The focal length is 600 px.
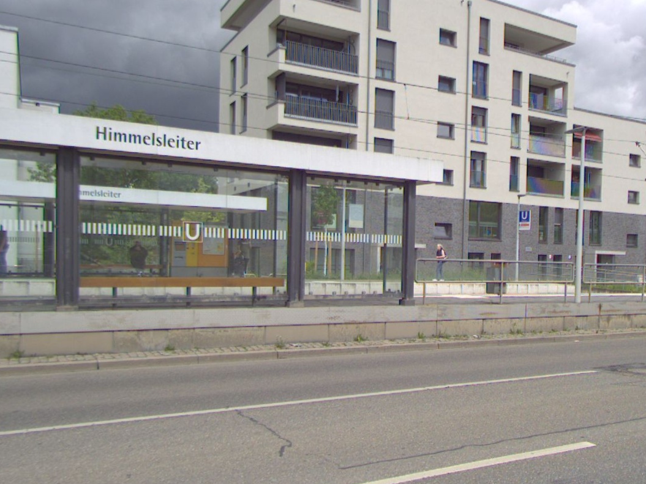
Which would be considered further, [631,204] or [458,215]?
[631,204]

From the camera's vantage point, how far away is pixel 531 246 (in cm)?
4211

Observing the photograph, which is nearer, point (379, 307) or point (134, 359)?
point (134, 359)

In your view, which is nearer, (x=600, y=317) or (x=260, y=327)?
(x=260, y=327)

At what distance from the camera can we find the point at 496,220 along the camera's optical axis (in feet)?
134

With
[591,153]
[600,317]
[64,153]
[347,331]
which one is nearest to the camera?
[64,153]

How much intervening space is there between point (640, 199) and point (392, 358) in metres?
44.9

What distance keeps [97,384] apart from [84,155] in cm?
336

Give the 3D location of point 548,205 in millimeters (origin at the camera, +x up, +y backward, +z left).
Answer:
(2584, -42812, -16476)

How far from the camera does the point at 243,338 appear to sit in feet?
33.6

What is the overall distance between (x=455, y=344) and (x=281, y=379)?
4.51 m

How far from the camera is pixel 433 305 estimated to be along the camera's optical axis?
11.9 m

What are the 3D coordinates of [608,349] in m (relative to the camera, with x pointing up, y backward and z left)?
(-1.95, -10.86, -5.40)

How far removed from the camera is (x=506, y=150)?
41015 mm

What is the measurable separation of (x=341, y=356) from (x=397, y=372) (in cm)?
161

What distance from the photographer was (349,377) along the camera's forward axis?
8.16 m

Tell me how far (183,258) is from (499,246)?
83.7 feet

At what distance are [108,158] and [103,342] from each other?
267 centimetres

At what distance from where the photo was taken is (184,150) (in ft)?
32.0

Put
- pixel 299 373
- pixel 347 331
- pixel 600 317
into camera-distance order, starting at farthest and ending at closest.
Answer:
1. pixel 600 317
2. pixel 347 331
3. pixel 299 373

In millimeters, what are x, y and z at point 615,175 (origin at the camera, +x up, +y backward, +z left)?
(5126, -45883, -23137)

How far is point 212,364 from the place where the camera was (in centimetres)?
924

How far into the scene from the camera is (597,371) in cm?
855
